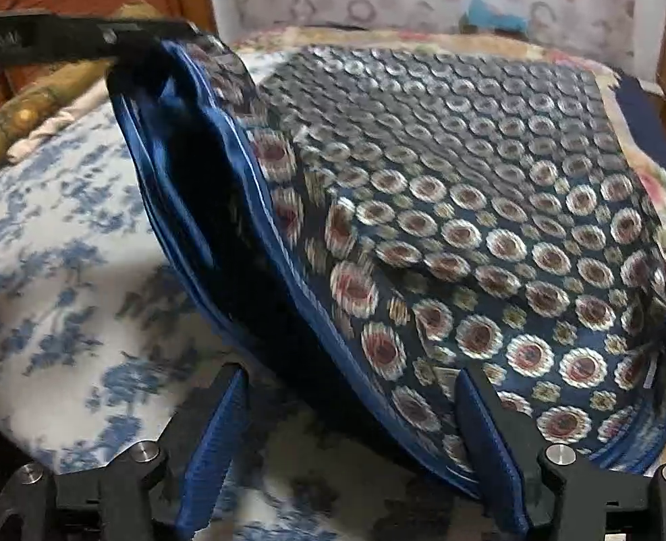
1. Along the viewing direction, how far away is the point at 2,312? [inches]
8.3 inches
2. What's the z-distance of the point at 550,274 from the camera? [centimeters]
14.9 centimeters
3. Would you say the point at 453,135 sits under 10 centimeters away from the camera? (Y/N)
N
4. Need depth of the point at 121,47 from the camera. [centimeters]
13.7 centimeters
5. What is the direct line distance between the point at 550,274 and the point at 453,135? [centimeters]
12.5 centimeters
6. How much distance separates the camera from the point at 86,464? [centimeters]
14.1 centimeters
